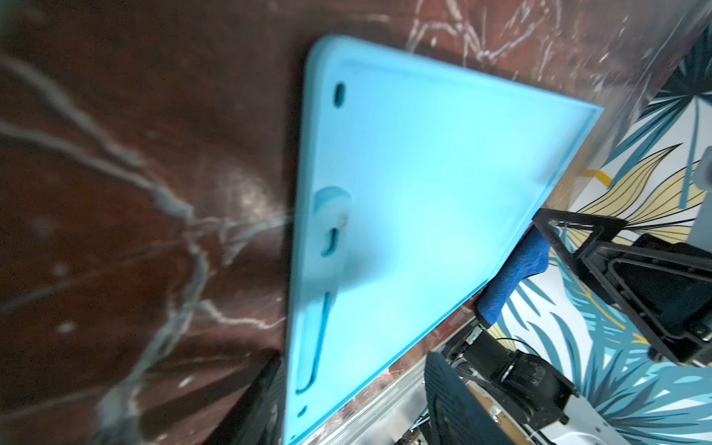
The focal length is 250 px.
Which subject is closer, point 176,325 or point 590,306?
point 176,325

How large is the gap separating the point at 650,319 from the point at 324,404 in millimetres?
218

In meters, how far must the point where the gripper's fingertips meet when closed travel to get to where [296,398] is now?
0.044

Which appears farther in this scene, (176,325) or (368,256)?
(368,256)

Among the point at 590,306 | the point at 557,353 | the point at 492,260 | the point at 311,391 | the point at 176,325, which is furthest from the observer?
the point at 557,353

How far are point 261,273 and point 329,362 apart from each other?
76 millimetres

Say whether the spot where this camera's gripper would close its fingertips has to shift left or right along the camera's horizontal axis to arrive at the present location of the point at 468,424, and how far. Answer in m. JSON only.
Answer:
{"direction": "right", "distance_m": 0.028}

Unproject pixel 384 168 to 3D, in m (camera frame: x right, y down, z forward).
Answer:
(0.009, -0.015, 0.075)

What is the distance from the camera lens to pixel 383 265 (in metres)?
0.106

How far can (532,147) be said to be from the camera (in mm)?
153

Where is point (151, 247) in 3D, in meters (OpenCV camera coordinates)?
(-0.038, 0.005, 0.046)

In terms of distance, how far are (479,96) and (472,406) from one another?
9.1 cm

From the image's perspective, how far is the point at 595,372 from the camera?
57.8 centimetres

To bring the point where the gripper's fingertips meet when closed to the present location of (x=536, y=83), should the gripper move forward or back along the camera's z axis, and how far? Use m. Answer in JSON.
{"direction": "forward", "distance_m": 0.020}

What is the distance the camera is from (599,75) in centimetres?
17.0

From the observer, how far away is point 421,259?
0.131 metres

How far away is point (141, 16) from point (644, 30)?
304 millimetres

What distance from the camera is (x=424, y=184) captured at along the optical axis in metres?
0.094

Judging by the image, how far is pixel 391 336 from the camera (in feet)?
0.548

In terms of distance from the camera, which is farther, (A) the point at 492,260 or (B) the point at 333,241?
(A) the point at 492,260

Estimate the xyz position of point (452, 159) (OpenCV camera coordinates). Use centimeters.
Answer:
(3.8, -2.3, 9.8)

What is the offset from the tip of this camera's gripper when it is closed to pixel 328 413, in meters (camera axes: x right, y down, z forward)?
(-0.018, 0.066, 0.067)

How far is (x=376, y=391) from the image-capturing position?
23.7 cm

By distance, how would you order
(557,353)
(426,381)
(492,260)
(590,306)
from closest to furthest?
(426,381) < (492,260) < (590,306) < (557,353)

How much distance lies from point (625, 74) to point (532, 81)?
0.660 feet

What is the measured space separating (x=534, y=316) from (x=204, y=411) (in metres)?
0.801

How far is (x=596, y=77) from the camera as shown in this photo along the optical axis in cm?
16.7
